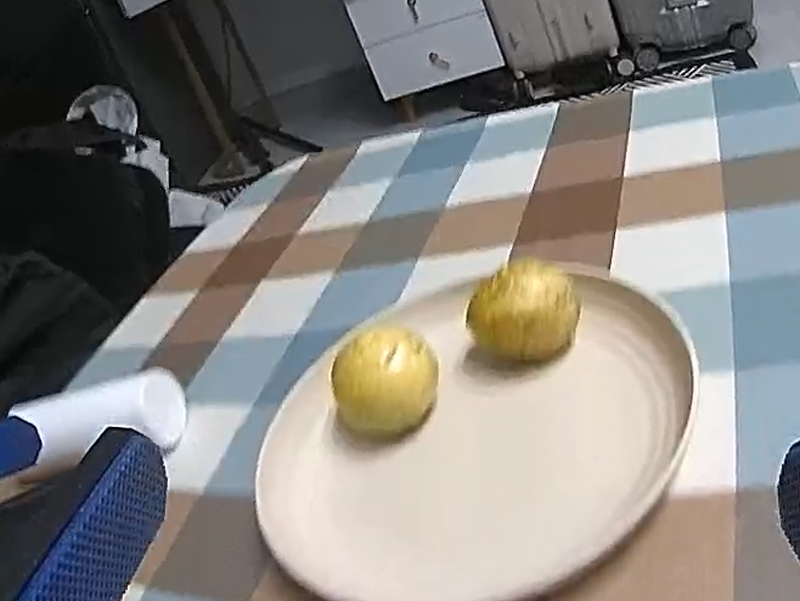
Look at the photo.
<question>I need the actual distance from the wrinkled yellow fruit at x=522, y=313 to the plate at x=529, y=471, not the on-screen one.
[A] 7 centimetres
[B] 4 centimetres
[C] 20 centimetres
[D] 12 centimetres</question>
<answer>[A]</answer>
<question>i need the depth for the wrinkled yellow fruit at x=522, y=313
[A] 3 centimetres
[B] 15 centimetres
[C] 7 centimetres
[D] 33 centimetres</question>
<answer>[D]</answer>
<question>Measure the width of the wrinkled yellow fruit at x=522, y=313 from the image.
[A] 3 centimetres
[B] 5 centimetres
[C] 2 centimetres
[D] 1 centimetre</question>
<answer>[B]</answer>
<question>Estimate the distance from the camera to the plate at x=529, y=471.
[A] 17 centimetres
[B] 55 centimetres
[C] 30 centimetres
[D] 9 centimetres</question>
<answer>[C]</answer>
